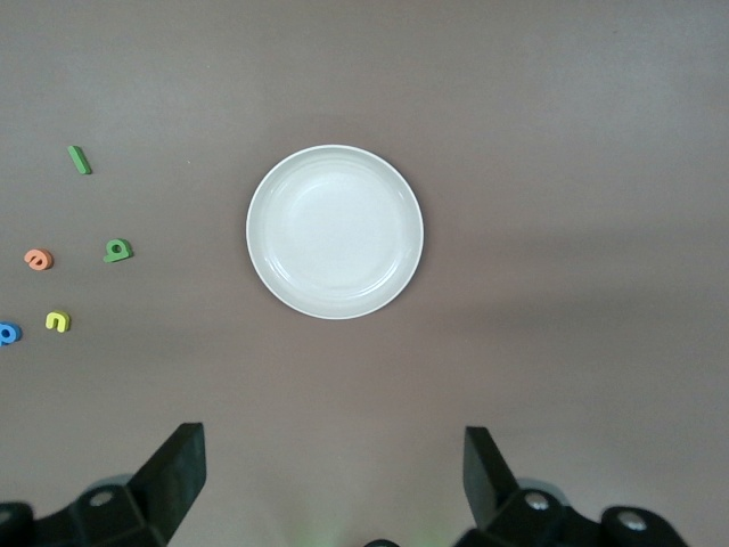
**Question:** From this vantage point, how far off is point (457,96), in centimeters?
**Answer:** 47.8 centimeters

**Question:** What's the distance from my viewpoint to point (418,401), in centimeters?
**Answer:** 57.6 centimeters

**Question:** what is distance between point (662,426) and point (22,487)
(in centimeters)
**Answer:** 88.6 centimeters

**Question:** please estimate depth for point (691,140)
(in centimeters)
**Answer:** 48.8 centimeters

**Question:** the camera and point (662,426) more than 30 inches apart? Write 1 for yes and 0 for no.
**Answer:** 0

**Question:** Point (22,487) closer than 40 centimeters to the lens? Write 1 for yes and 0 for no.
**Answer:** 0

